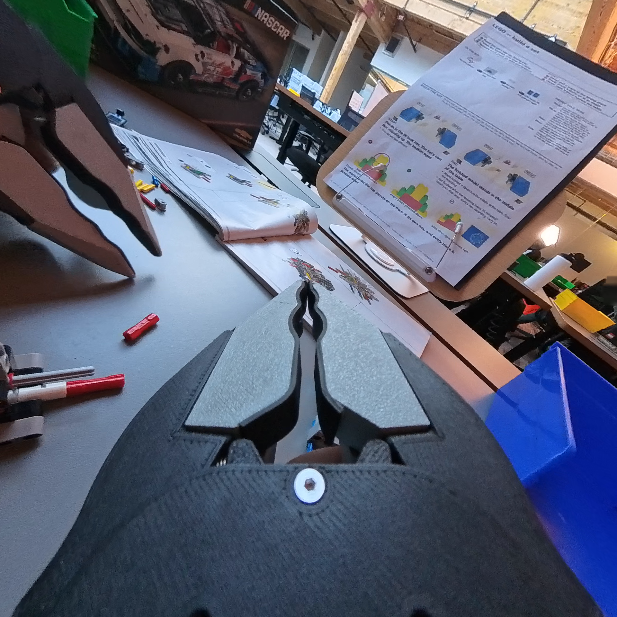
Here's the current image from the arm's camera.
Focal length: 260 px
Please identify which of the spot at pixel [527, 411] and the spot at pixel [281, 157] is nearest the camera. The spot at pixel [527, 411].
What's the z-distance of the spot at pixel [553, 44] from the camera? 0.446 m.
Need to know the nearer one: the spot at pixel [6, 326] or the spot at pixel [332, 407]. The spot at pixel [332, 407].
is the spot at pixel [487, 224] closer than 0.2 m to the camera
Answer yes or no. No.
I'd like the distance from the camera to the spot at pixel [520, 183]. 0.388 m.
